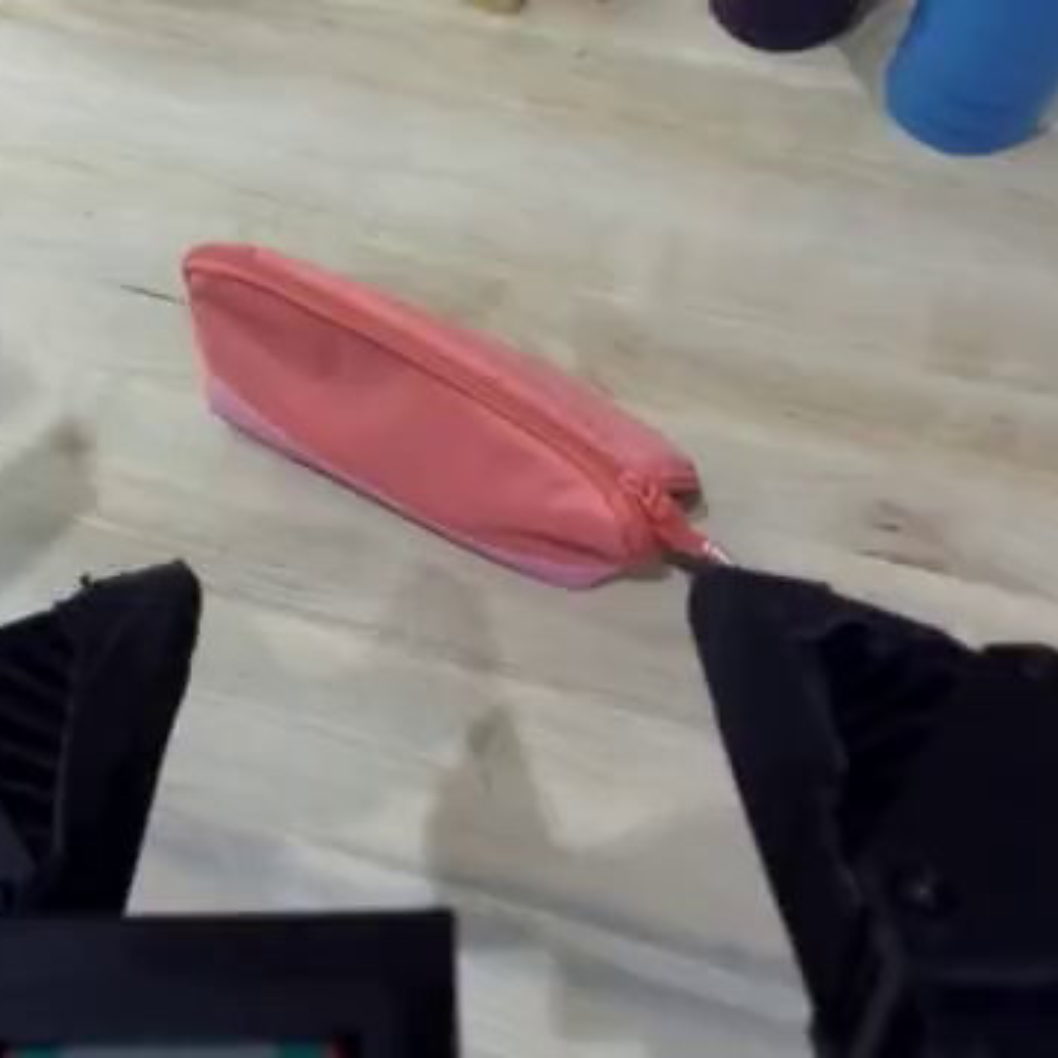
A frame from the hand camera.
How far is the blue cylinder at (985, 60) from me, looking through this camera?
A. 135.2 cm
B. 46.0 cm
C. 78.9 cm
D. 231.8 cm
B
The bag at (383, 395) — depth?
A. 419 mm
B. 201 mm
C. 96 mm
A
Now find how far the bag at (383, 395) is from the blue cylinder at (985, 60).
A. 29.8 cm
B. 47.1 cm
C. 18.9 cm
A
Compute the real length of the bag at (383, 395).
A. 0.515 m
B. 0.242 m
B
